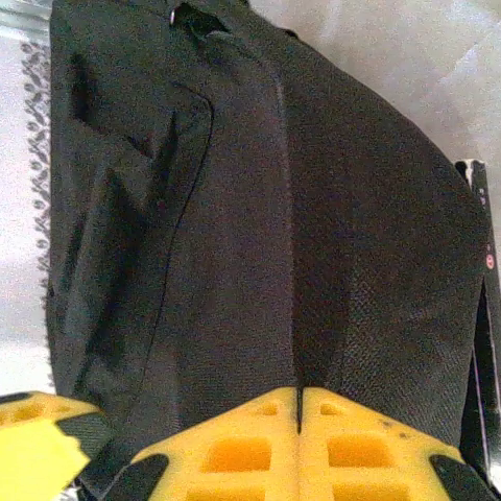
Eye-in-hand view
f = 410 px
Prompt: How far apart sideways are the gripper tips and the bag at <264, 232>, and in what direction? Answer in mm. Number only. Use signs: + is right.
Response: -17

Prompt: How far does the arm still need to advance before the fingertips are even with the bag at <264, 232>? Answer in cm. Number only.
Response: 12.5

